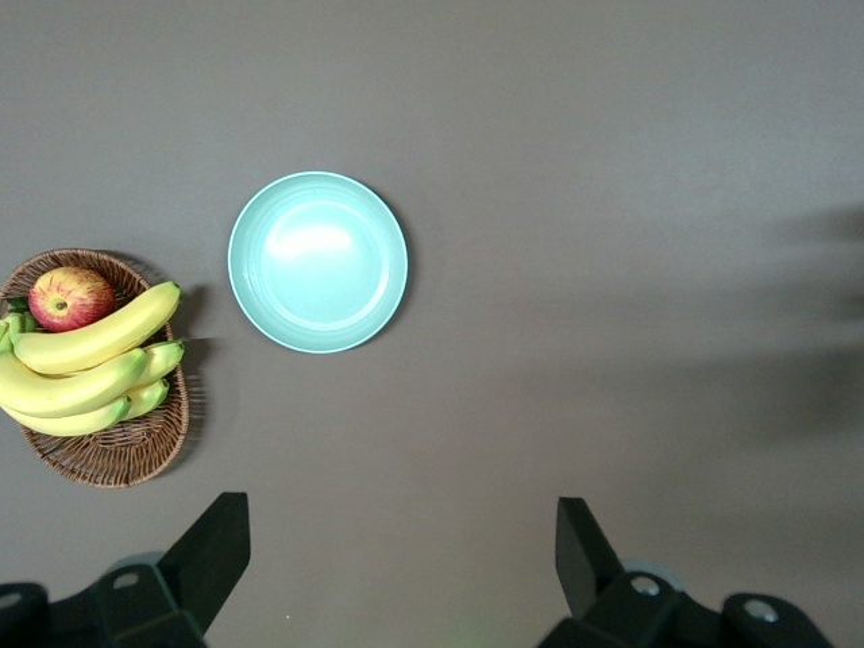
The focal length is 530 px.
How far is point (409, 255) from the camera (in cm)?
59.4
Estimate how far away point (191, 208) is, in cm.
58.9
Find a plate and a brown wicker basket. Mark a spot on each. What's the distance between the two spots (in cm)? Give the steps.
Plate: pixel (316, 246), depth ≈ 58.7 cm
Brown wicker basket: pixel (132, 451), depth ≈ 62.2 cm
Gap across the image ≈ 33.1 cm
Depth gap = 62.2 - 58.7 = 3.5 cm
Distance = √(gap across the image² + depth gap²) = √(33.1² + 3.5²) = 33.3 cm
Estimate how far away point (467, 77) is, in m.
0.565
